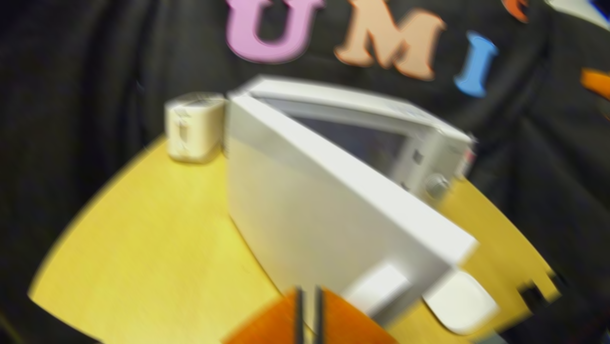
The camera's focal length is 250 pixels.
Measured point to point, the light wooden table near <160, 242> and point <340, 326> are 0.333 m apart.
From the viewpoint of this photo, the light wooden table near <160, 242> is 0.314 m away.
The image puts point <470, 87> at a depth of 0.735 m.
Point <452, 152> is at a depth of 0.365 m.
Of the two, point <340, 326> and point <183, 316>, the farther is point <183, 316>.
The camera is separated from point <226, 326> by 0.218 m.
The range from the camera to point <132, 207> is 0.367 m.
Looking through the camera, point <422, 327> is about 0.245 m away.
